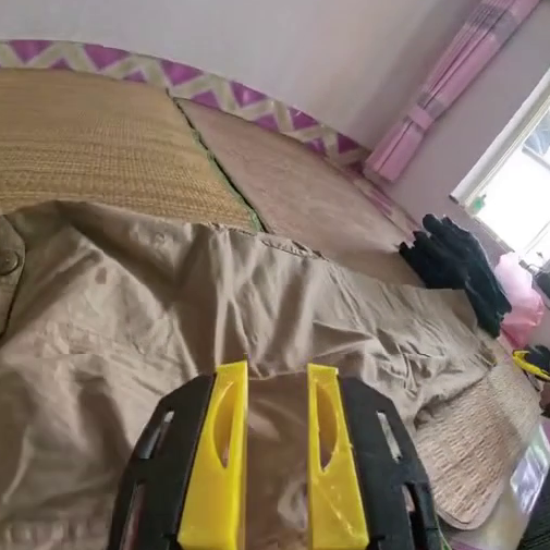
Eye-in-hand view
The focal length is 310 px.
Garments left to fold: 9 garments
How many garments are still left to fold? There are 9 garments left to fold.
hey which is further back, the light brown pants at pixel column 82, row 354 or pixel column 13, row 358 The light brown pants at pixel column 82, row 354 is farther.
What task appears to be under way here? It looks like a piece of clothing is being handled, possibly to fold or straighten it.
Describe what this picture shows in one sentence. A yellow and black gripper is held over a wrinkled brown garment spread on woven mats, with a dark fabric pile, something pink and a bright window to the right.
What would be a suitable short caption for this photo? A gripper reaches toward a brown garment laid out on woven mats.
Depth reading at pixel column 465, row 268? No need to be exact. Approximately 117 cm.
